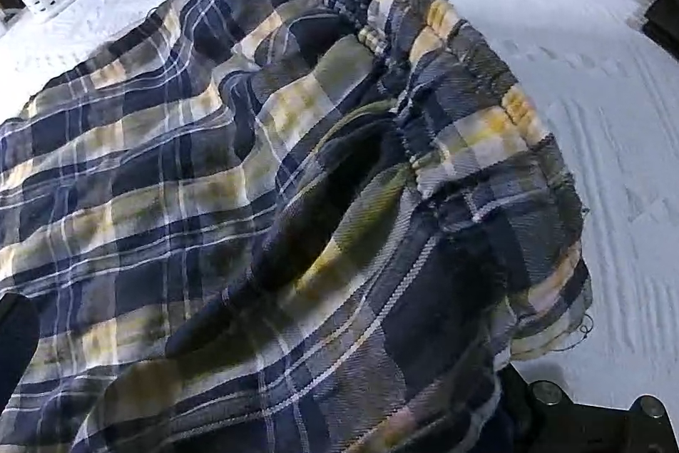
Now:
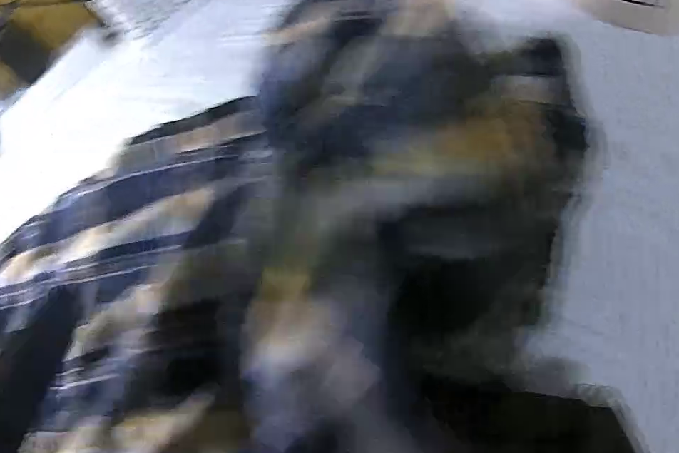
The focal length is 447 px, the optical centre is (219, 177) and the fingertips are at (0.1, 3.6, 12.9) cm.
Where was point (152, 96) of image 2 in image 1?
[58, 54]
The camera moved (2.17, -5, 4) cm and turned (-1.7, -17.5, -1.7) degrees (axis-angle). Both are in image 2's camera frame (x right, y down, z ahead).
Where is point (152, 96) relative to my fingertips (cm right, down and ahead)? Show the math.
Match in image 1: (58, 54)
Lens distortion: too large to triangulate
Depth ≈ 28.8 cm
Right of the camera = (x − centre x) × depth ÷ focal length = (152 − 219) × 28.8 ÷ 447 = -4.3 cm
Down from the camera = (y − centre y) × depth ÷ focal length = (96 − 177) × 28.8 ÷ 447 = -5.2 cm
From the fingertips = (right, down, depth) − fingertips = (-4.3, -5.2, 28.8) − (0.1, 3.6, 12.9) = (-4.4, -8.8, 15.9) cm
If I closed now, would that point be between the fingertips? no
